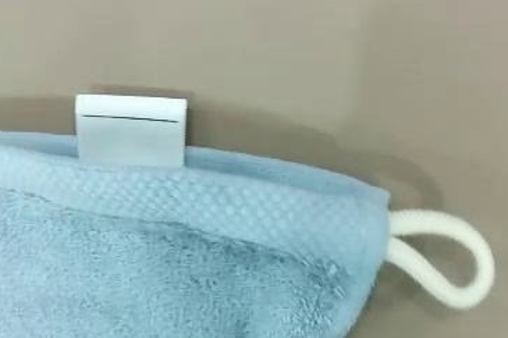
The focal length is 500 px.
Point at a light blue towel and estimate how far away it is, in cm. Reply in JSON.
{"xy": [32, 303], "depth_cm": 14.1}
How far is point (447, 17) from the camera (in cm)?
11.0
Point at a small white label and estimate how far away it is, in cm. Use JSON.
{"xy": [124, 130], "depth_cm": 12.8}
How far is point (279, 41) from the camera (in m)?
0.117
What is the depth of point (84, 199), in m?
0.127
